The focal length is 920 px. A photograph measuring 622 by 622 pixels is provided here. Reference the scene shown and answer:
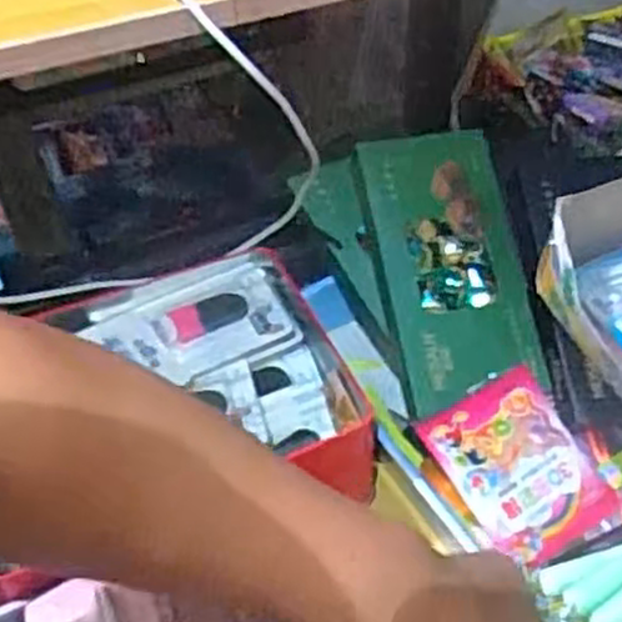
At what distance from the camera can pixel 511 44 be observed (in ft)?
5.21

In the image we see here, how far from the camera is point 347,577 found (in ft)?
1.10

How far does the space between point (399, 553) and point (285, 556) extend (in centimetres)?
4.9

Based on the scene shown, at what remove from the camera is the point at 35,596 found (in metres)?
0.44

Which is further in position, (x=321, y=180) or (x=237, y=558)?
(x=321, y=180)

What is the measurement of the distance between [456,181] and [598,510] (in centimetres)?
21.5

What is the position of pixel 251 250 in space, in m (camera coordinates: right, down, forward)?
(-0.034, -0.037, 0.568)

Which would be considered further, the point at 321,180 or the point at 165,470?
the point at 321,180

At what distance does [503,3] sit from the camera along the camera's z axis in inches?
78.41

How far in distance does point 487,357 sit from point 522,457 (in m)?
0.06

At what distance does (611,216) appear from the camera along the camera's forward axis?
486mm

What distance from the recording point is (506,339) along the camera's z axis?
54.0 centimetres

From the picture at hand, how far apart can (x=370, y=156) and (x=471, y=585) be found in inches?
11.70

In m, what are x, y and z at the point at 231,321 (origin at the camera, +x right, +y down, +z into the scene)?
(-0.043, 0.005, 0.540)

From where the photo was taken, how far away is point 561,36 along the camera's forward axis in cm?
157.8

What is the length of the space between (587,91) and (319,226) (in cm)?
110.0

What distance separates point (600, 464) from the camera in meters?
0.53

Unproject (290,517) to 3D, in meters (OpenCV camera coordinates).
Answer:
(-0.006, 0.073, 0.336)

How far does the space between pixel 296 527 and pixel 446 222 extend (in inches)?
10.95

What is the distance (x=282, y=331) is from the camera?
53.5 cm
